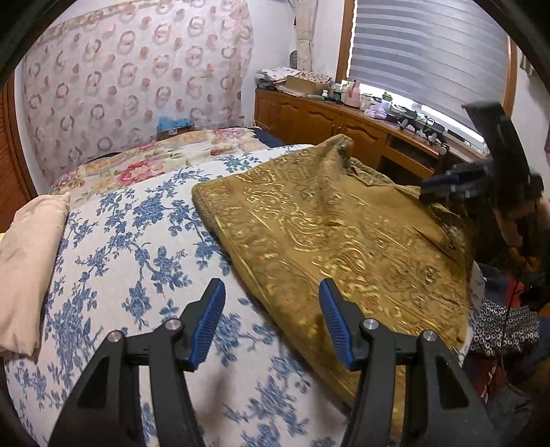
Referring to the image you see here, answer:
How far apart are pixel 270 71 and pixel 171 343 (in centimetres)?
221.3

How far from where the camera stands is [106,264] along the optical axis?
0.595ft

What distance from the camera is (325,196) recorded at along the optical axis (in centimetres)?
26.0

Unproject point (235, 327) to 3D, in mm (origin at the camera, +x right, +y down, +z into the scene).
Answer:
(-31, 82, 160)

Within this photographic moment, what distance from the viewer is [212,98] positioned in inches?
66.54

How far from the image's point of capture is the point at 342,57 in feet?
4.45

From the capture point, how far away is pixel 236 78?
165.8 centimetres

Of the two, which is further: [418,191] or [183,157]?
[183,157]

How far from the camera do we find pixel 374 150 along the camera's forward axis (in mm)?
1151

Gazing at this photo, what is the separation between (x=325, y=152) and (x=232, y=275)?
261mm

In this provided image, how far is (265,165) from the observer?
0.33m

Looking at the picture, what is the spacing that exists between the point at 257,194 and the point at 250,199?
0.67 inches

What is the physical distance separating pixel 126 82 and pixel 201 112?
0.82 metres

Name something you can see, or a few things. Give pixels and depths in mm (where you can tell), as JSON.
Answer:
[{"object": "cream folded cloth", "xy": [28, 268]}, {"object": "blue-flowered bedspread", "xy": [120, 248], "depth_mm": 202}, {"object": "gold-brown brocade cloth", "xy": [344, 234]}, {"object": "cluttered wooden dresser", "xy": [327, 117], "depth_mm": 1356}]

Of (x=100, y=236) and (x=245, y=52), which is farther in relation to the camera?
(x=245, y=52)

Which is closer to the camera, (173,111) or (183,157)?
(183,157)

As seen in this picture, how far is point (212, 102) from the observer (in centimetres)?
171.0

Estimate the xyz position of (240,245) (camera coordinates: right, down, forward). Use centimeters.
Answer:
(-3.1, 1.7, 19.9)
